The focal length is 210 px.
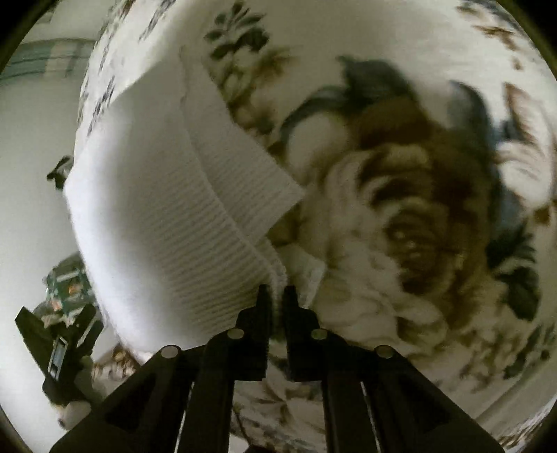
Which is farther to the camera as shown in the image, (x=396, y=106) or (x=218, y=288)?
(x=218, y=288)

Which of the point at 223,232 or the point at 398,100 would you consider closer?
the point at 398,100

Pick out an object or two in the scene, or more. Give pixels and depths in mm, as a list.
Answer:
- blanket (418, 209): 81 mm
- garment (167, 209): 138 mm

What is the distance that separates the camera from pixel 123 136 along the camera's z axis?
155 millimetres

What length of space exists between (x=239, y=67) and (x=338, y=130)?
8.3 centimetres

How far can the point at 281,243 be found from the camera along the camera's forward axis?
0.118 meters

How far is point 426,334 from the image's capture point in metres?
0.087

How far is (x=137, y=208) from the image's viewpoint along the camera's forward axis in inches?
5.68

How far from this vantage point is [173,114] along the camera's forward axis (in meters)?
0.137

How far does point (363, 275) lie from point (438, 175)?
2.40 inches

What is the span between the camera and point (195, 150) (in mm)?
131

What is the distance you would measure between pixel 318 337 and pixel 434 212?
0.243 feet

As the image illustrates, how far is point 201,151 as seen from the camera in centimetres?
13.0

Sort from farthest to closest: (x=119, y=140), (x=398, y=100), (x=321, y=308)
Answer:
1. (x=119, y=140)
2. (x=321, y=308)
3. (x=398, y=100)

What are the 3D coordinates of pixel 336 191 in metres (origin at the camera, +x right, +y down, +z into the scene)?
(0.028, -0.021, 0.098)

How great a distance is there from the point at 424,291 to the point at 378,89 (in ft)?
0.330

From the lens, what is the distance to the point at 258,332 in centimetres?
8.0

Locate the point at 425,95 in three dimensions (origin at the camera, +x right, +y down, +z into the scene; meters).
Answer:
(0.069, -0.066, 0.065)
